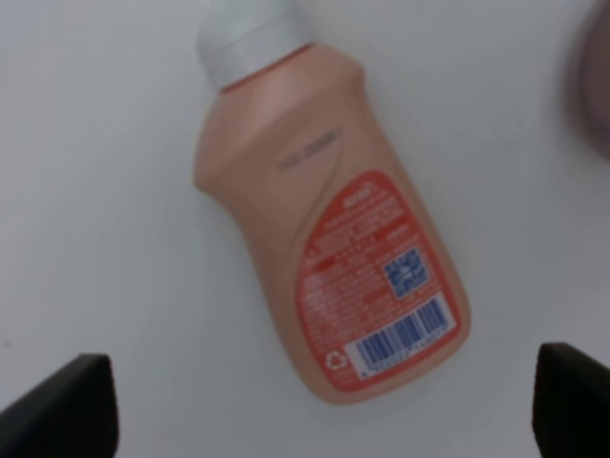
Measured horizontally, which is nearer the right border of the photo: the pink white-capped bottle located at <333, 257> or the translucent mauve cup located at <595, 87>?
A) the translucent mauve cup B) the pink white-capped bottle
A
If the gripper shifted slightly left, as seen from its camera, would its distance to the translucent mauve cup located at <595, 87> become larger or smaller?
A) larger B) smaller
A
